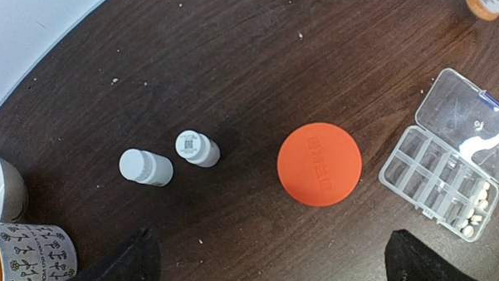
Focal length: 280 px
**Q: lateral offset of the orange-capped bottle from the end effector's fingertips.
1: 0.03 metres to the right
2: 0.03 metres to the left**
1: 0.03 metres to the right

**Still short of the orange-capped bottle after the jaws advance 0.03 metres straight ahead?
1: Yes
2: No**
1: Yes

